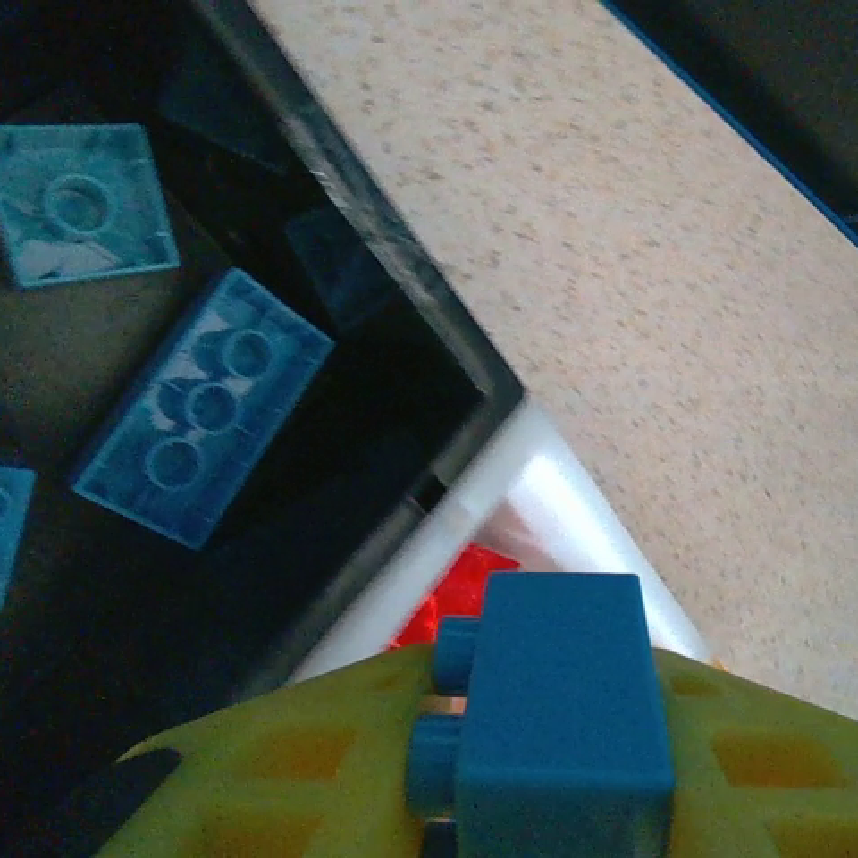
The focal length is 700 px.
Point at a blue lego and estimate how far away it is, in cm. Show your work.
Position in the image: (172, 456)
Edges: (132, 518), (277, 301)
Span in the image = sqrt((277 - 132)**2 + (518 - 301)**2) = 261 px
Physical span ~ 6.3 cm
Depth = focal length * physical span / span in the image = 700 * 6.3 / 261 = 16.9 cm
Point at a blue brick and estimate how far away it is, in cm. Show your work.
Position in the image: (72, 188)
Edges: (63, 125), (84, 279)
Span in the image = sqrt((84 - 63)**2 + (279 - 125)**2) = 155 px
Physical span ~ 3.2 cm
Depth = focal length * physical span / span in the image = 700 * 3.2 / 155 = 14.5 cm
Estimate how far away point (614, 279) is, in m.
0.291
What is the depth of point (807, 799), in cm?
5.7
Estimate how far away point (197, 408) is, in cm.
17.2
